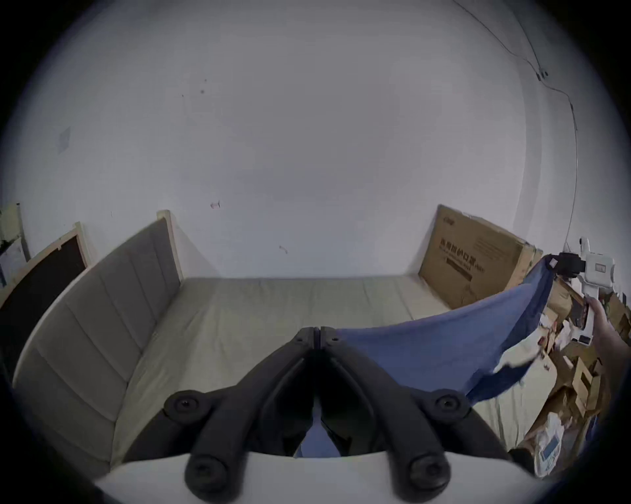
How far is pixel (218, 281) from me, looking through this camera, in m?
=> 0.897
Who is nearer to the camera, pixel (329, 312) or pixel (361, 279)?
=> pixel (329, 312)
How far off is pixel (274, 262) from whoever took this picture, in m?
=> 0.957
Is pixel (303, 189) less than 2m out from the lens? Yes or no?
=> yes
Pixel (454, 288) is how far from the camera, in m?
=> 0.871
